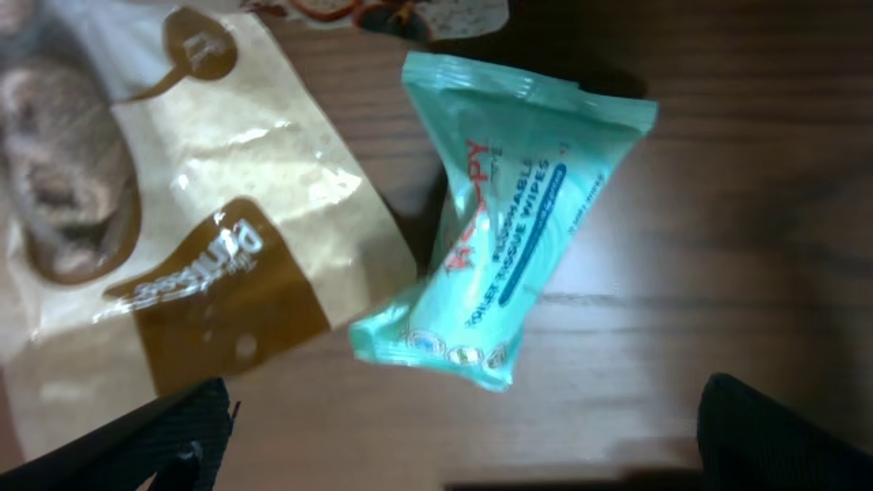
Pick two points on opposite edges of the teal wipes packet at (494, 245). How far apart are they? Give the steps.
Real size ≈ 11.3 cm
Edge pixels: (465, 375), (533, 73)
Apparent size = √((533 − 465)² + (375 − 73)²) = 310 px
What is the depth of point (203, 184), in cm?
17.1
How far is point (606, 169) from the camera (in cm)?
14.3
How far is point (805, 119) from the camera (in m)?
0.159
